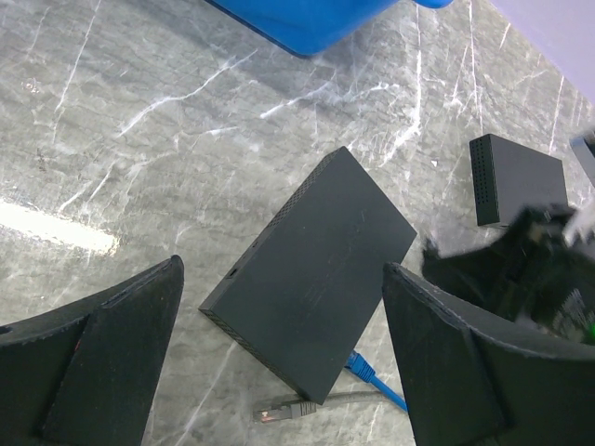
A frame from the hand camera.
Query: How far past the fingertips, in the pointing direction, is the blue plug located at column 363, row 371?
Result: Approx. 0.2 inches.
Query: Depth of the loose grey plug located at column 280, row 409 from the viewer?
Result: Estimated at 9.5 inches.
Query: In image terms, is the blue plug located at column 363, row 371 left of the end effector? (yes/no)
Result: no
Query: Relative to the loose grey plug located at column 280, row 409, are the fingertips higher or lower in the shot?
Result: The fingertips are higher in the shot.
